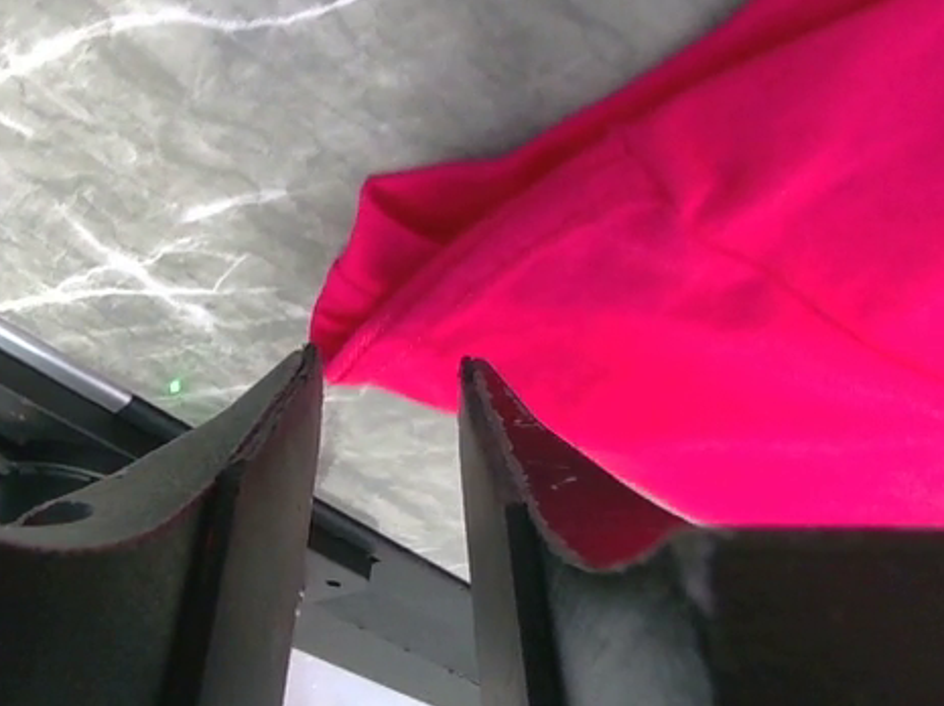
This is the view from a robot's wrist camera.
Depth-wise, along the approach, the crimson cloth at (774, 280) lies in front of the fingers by 19 mm.
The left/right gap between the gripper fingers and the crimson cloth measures 76 mm to the right.
